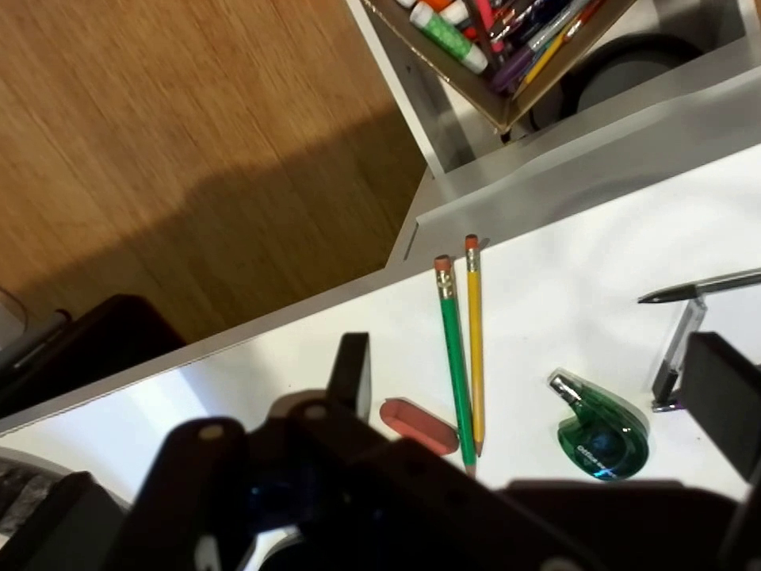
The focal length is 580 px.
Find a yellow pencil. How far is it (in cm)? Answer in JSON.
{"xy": [475, 342], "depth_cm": 35.6}
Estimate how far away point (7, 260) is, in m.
1.307
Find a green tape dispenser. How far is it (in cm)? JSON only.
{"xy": [605, 431], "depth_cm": 36.6}
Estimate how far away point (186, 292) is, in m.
1.288
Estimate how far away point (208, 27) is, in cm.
101.0
